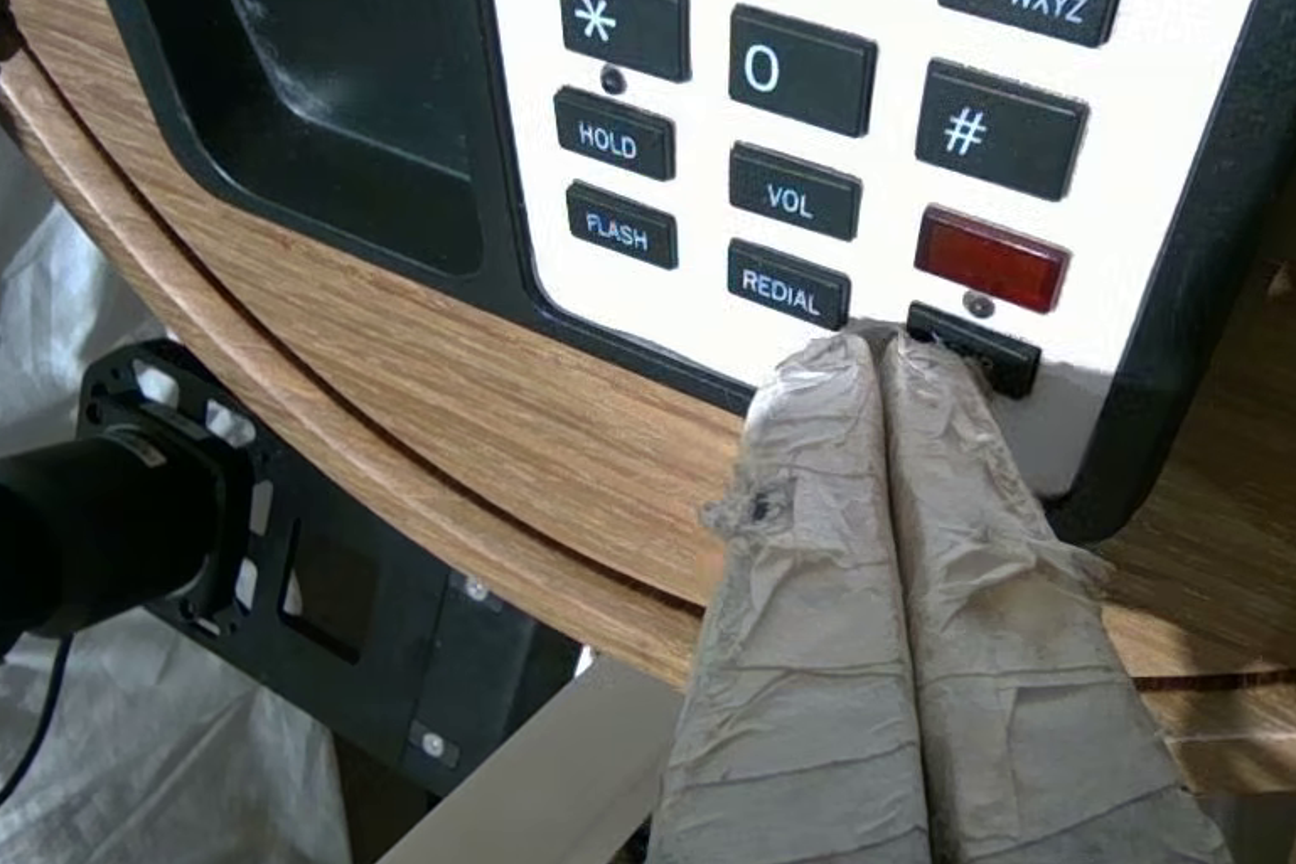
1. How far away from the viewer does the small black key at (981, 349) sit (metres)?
0.119 metres, roughly.
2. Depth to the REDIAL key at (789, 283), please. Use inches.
Roughly 4.9 inches from the viewpoint.
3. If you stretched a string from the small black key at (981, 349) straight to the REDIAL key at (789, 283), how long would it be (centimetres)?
Best guess: 2.3 centimetres.
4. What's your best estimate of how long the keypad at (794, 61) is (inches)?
My estimate is 0.6 inches.
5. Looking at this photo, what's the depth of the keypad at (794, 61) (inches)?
Approximately 4.1 inches.
